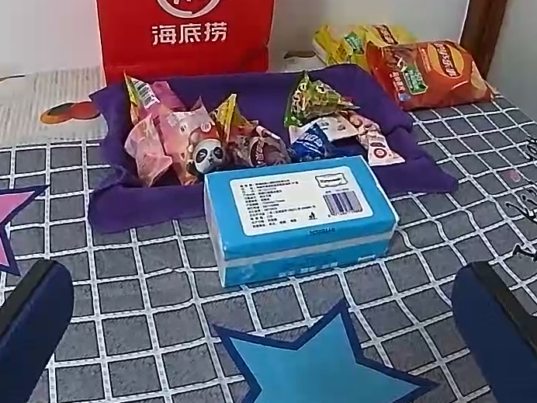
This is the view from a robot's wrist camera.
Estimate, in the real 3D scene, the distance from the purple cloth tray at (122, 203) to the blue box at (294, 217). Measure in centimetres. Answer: Approx. 16.3 cm
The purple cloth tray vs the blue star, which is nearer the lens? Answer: The blue star
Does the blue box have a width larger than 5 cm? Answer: Yes
